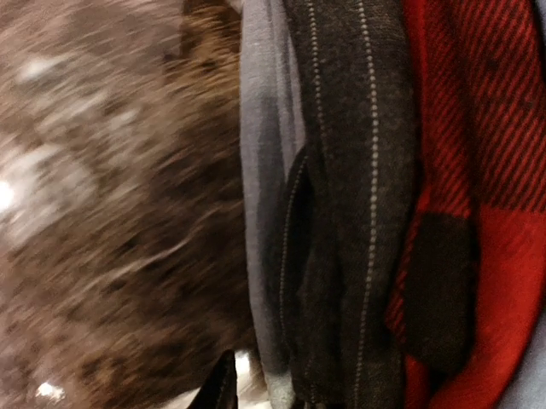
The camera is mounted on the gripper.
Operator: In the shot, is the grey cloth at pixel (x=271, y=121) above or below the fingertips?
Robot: Above.
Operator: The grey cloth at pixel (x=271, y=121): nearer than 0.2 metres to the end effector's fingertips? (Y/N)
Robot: Y.
